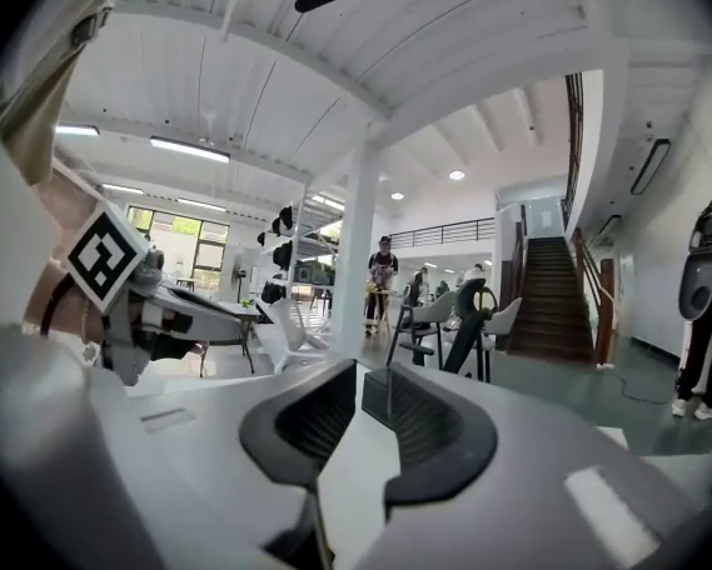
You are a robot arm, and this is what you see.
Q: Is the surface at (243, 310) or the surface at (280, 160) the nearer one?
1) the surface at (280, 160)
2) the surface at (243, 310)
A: 2
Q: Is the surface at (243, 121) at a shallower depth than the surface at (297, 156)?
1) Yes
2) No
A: 1
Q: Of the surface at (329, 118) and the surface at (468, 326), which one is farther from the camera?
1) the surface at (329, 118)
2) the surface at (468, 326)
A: 1
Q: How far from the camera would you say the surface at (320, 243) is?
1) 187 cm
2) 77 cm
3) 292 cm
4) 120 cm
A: 1
